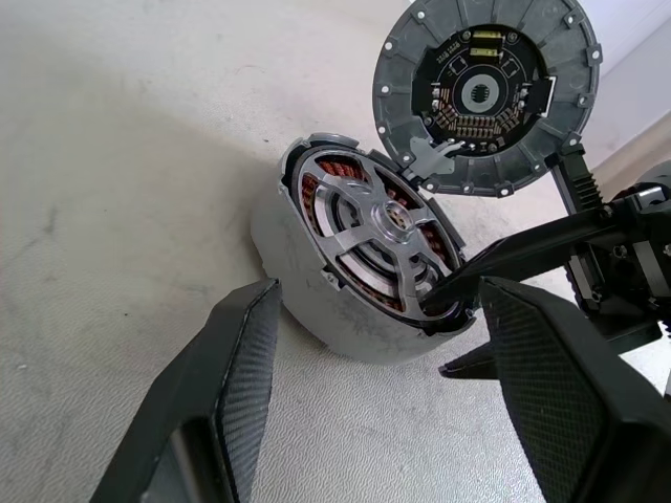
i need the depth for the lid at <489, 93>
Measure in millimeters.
It's about 171mm away.
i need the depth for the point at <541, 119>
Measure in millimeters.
It's about 169mm away.
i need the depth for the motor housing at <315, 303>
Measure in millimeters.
It's about 135mm away.
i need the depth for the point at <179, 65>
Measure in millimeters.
It's about 193mm away.
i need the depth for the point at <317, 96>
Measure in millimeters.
It's about 258mm away.
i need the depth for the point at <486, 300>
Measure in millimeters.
It's about 110mm away.
